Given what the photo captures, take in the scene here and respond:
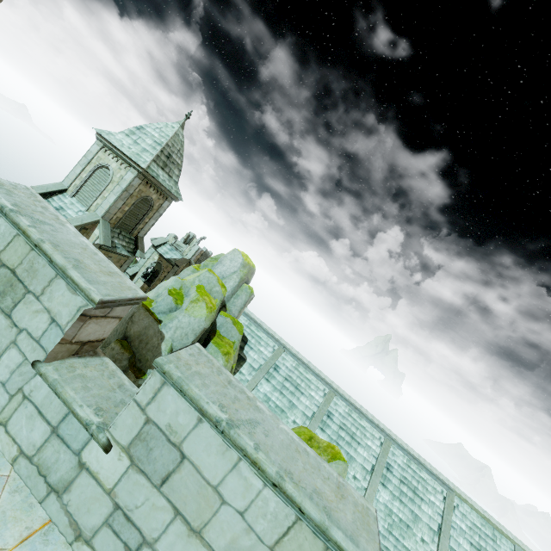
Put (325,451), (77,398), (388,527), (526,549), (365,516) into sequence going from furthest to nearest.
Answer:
(526,549) > (388,527) > (325,451) > (77,398) > (365,516)

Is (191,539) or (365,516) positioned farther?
(365,516)

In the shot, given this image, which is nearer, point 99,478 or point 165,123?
point 99,478

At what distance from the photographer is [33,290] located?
2.80 metres

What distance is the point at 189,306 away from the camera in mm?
13422

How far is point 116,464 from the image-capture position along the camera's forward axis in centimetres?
240

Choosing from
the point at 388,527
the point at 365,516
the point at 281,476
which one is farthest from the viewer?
the point at 388,527

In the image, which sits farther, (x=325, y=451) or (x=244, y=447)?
(x=325, y=451)

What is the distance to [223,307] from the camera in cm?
1741

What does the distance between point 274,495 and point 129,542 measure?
1306 millimetres

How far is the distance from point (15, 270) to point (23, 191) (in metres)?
1.34

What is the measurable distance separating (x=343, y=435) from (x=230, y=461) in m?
24.7

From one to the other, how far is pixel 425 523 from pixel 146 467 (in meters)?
28.1

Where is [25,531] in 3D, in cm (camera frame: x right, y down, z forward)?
(-203, 208, 223)

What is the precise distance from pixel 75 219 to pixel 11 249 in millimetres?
20346

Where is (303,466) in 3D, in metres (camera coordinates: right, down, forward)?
(0.25, 1.70, 2.46)

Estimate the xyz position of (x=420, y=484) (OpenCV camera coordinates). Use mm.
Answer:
(11823, 17015, 22453)

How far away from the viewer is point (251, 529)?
7.09ft

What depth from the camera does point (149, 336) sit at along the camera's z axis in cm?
1289

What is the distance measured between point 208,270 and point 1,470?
43.9 ft

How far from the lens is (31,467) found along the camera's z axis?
2.52 metres

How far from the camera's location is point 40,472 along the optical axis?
2.49 metres

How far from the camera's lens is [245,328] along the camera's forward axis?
2670 cm
